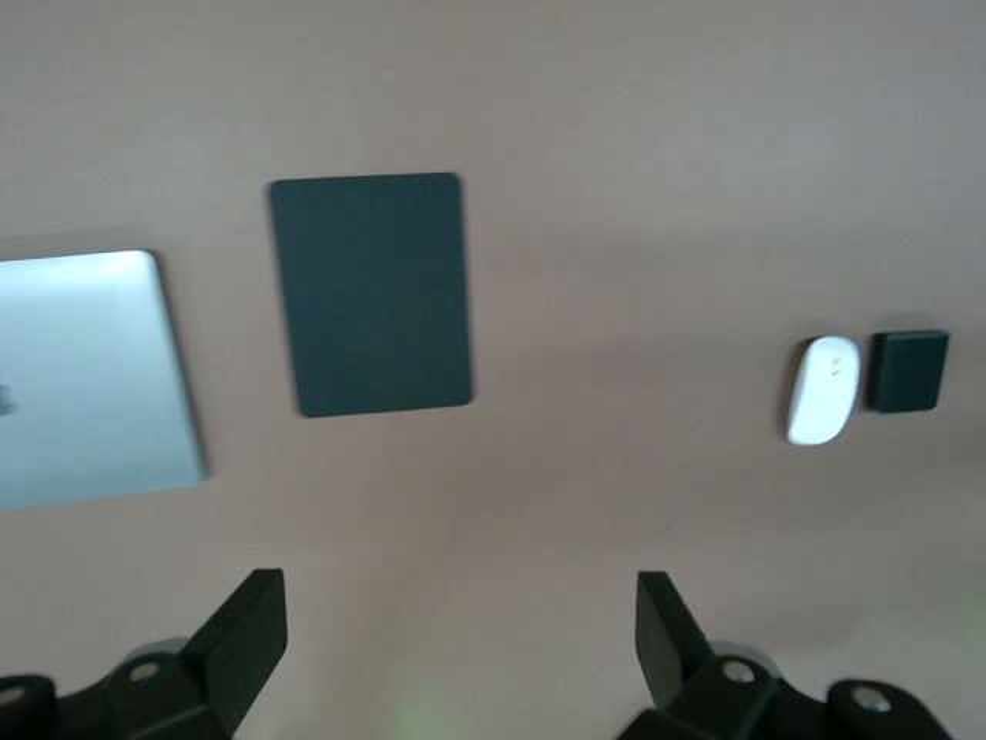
**Question:** What does the white mouse measure lengthwise? (in mm) Return JSON.
**Answer:** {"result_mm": 113}

**Question:** Depth to the silver laptop, please. (in mm) Return JSON.
**Answer:** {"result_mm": 509}

**Question:** Kindly provide the distance between the white mouse seen at column 826, row 386 and the silver laptop seen at column 94, row 400. (in mm) Return JSON.
**Answer:** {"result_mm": 675}

